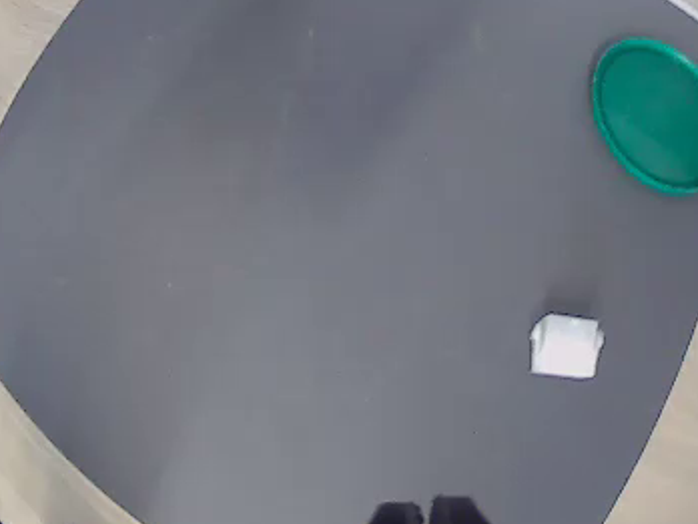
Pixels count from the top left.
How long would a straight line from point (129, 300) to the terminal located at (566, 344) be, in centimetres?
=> 18.7 cm
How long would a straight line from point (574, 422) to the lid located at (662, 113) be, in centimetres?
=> 15.9 cm
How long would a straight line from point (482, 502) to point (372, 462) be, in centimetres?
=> 5.0 cm
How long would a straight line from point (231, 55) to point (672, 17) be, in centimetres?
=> 24.8 cm
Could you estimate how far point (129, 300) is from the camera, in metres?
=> 0.228 m
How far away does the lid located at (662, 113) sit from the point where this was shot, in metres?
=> 0.243 m
